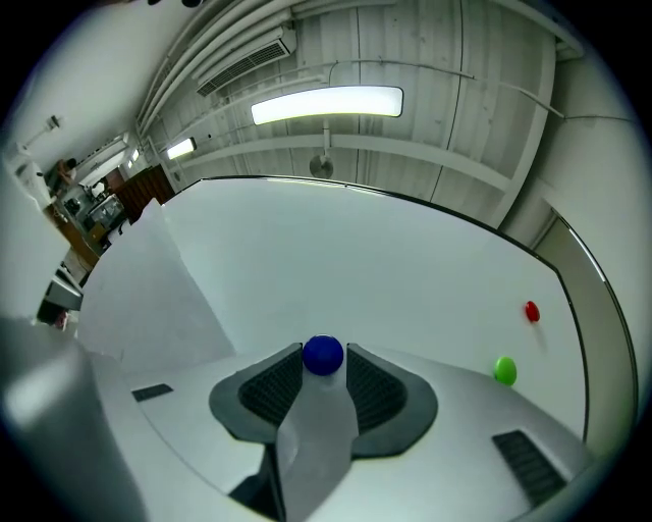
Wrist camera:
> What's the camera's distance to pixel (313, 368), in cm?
9.6
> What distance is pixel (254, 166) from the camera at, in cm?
158.5
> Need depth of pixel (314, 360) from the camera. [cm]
9.7
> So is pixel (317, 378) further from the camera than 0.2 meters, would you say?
no
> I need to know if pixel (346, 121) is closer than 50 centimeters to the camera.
no
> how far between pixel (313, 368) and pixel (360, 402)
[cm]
3.9
